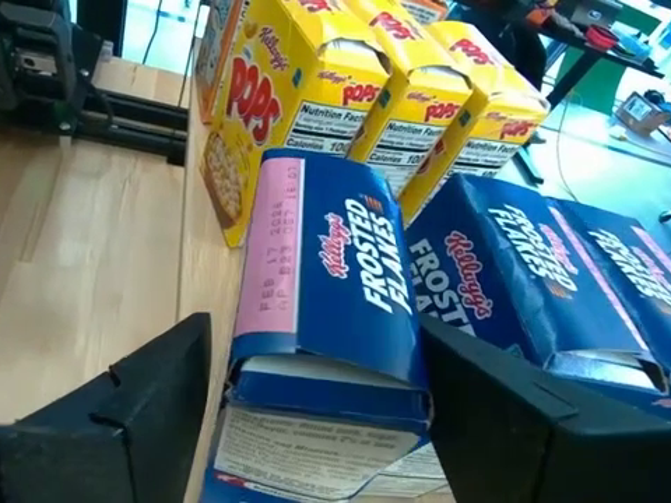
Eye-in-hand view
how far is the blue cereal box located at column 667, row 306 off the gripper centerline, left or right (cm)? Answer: Right 10.6cm.
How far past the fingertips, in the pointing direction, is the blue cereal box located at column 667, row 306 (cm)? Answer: Roughly 2.3cm.
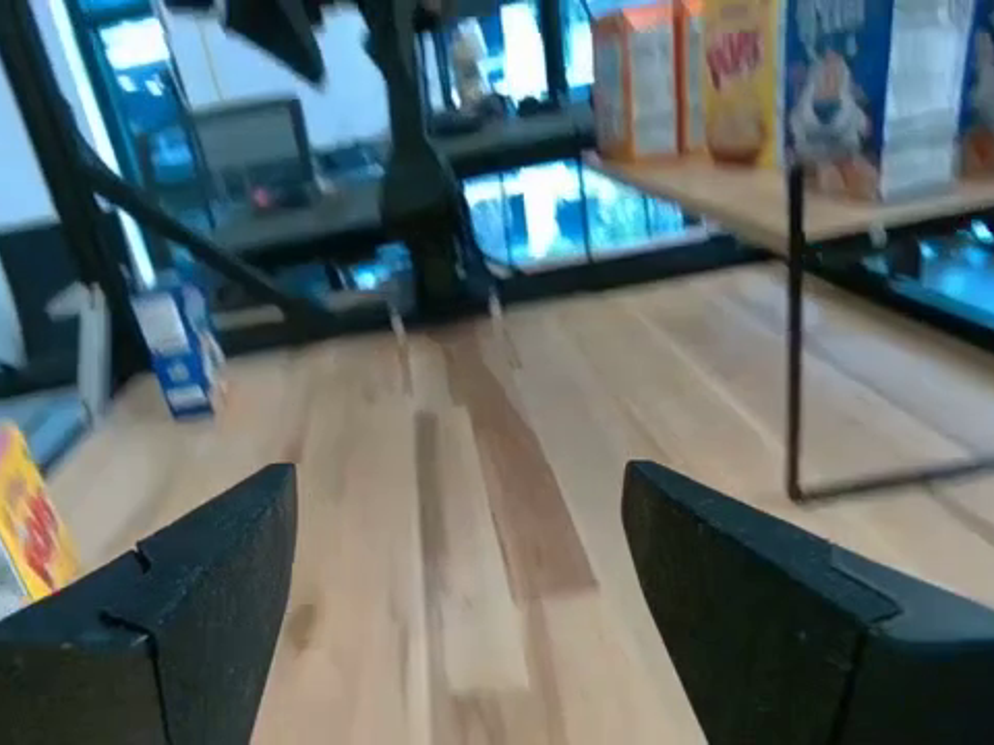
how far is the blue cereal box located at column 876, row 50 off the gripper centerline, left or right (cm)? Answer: Right 20.7cm.
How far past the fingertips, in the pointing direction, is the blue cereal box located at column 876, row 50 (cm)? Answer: Roughly 24.6cm.
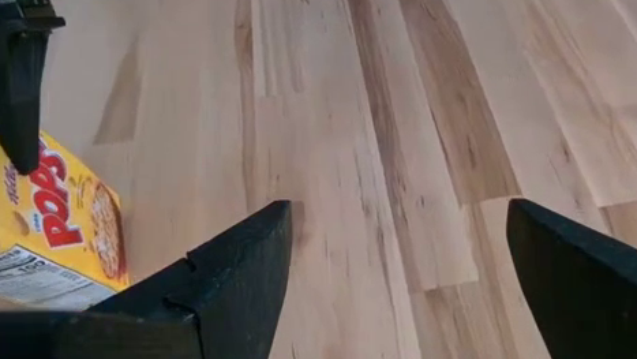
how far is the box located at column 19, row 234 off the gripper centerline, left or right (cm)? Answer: Left 16.4cm.
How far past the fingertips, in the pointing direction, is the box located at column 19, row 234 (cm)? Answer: Roughly 7.2cm.
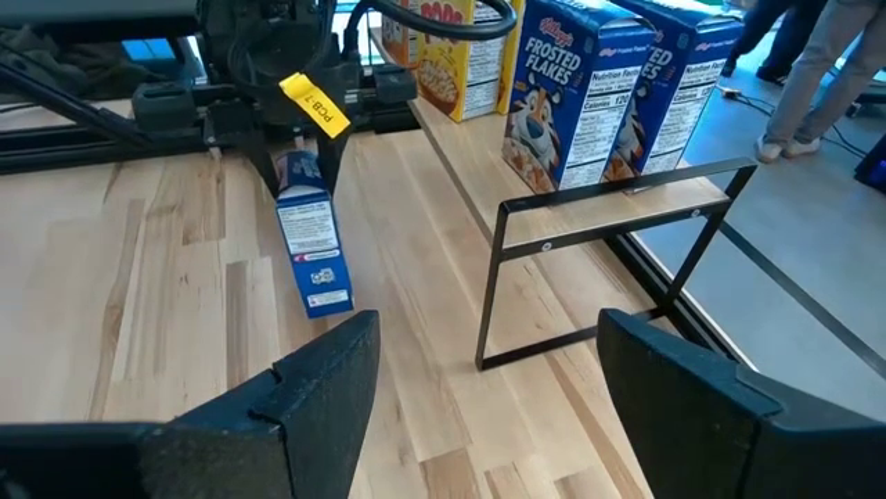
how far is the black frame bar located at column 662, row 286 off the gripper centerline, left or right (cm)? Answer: Right 20.2cm.
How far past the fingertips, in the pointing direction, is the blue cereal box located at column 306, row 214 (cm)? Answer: Roughly 22.5cm.
